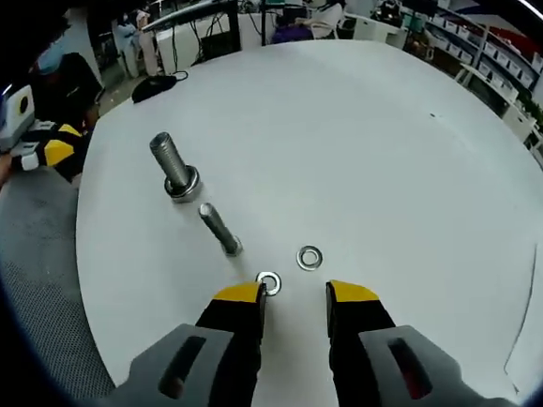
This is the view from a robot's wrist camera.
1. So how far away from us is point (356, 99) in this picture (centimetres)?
That's 26.2 cm.
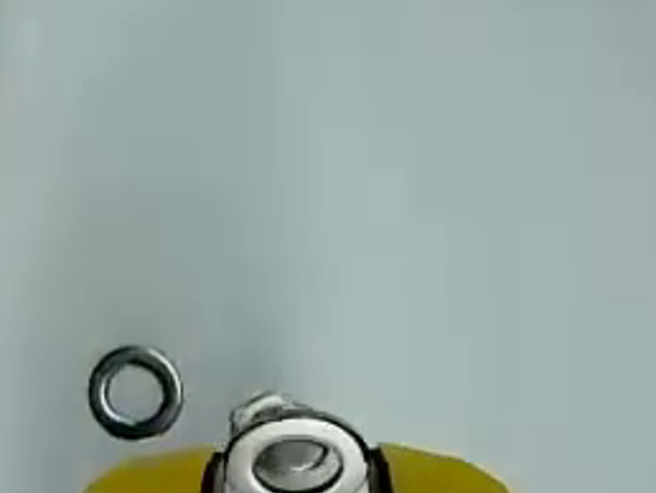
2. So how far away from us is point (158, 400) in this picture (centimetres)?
That's 18.9 cm.
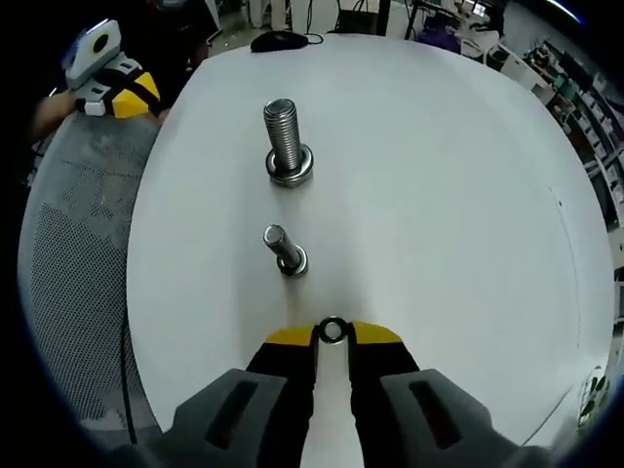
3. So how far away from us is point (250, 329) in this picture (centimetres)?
That's 12.4 cm.
